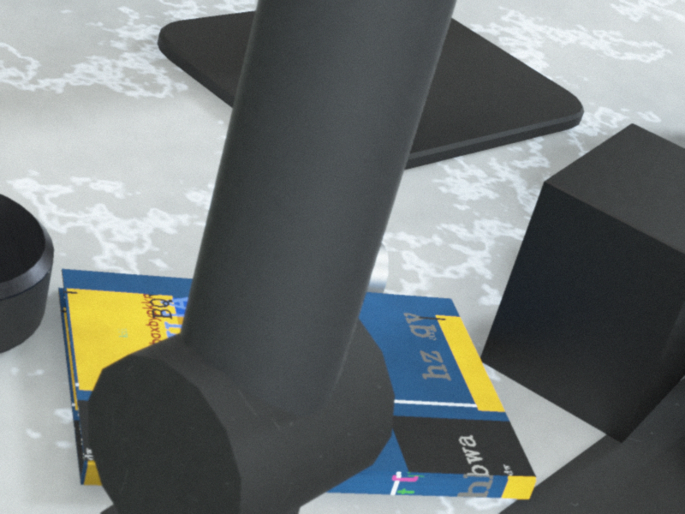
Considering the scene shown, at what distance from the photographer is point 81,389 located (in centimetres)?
55.5

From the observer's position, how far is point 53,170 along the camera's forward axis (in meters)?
0.704

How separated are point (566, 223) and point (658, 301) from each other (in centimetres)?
4.8

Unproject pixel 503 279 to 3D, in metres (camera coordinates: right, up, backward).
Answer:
(0.078, -0.011, -0.721)

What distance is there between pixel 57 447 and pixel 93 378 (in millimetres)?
33

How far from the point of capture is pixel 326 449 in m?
0.414

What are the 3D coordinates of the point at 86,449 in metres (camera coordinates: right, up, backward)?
(-0.090, -0.068, -0.528)

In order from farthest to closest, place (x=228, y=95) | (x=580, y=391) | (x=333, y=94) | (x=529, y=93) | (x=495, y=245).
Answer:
(x=529, y=93), (x=228, y=95), (x=495, y=245), (x=580, y=391), (x=333, y=94)

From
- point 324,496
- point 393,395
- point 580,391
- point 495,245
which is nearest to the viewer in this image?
point 393,395

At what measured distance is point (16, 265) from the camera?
57.0 centimetres

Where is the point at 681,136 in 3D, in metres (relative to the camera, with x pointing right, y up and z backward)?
(0.208, 0.074, -0.918)

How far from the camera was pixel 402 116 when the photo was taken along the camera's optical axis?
14.19 inches

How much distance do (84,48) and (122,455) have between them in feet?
1.461

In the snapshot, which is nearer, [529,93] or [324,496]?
[324,496]

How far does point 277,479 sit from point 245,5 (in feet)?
1.867

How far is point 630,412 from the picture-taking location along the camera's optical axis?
62.1 cm

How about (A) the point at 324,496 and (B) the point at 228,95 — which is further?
(B) the point at 228,95

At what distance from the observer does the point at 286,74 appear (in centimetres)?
35.2

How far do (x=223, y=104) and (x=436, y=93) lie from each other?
5.13 inches

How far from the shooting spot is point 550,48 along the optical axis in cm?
98.9

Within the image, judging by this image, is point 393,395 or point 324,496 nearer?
point 393,395

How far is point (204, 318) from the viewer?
15.54 inches

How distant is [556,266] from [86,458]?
8.35 inches
